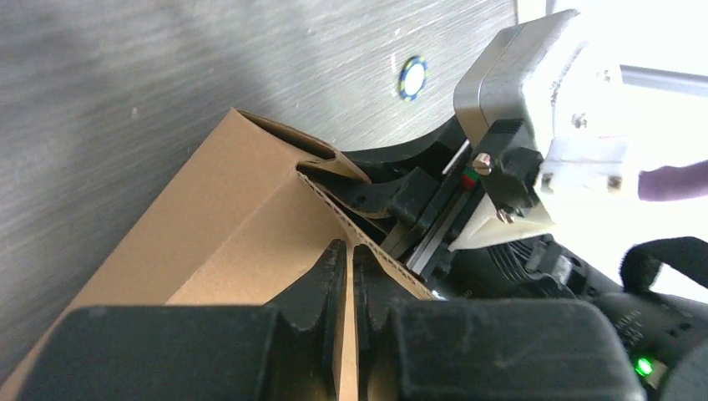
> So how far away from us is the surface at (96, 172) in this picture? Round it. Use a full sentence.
The surface at (96, 172) lies at roughly 7 inches from the camera.
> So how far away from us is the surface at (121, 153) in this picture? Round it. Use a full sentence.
The surface at (121, 153) lies at roughly 7 inches from the camera.
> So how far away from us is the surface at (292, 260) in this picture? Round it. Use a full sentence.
The surface at (292, 260) lies at roughly 6 inches from the camera.
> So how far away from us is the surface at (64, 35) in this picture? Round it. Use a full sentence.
The surface at (64, 35) lies at roughly 6 inches from the camera.
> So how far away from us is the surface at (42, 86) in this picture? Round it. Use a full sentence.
The surface at (42, 86) lies at roughly 6 inches from the camera.
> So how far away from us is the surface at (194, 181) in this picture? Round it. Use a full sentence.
The surface at (194, 181) lies at roughly 7 inches from the camera.
